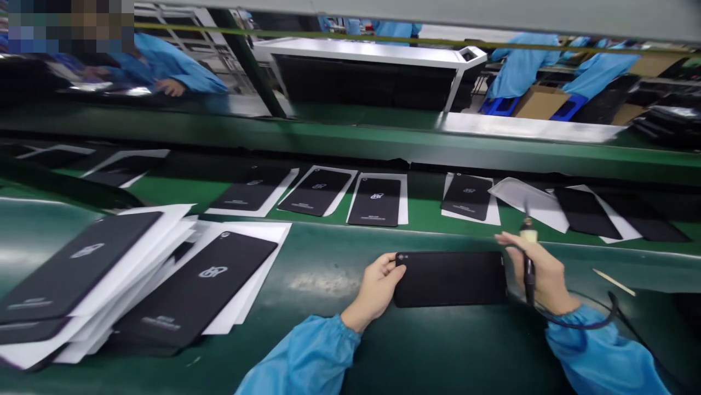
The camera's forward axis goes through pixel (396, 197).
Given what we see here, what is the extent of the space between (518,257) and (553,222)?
1.020 ft

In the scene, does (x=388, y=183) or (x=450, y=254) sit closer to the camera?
(x=450, y=254)

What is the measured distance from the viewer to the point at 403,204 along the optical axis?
490 millimetres

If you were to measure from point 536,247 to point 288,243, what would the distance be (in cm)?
47.3

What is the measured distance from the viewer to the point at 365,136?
667mm

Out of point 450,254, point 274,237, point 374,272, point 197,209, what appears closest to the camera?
point 374,272

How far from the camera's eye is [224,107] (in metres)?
0.985

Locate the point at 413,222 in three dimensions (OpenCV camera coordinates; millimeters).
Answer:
(44, 85, 447)

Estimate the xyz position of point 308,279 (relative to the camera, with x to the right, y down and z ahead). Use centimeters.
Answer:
(-17.4, 21.4, 34.4)

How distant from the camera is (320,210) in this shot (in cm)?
45.8

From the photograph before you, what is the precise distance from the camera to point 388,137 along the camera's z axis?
67.5 cm

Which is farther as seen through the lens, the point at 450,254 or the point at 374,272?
the point at 450,254

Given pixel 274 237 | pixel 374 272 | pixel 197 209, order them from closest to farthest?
pixel 374 272, pixel 274 237, pixel 197 209

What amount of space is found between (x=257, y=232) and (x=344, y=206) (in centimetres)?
20.5

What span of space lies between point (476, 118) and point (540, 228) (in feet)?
6.800

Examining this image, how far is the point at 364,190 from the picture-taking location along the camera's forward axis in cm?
51.6

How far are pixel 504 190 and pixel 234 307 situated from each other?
732mm

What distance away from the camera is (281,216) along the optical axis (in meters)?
0.439

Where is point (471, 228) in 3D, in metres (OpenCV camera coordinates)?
(0.191, 0.103, 0.438)

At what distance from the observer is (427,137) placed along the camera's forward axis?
0.705 m

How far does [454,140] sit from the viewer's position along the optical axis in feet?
2.307

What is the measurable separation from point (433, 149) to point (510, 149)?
306 mm
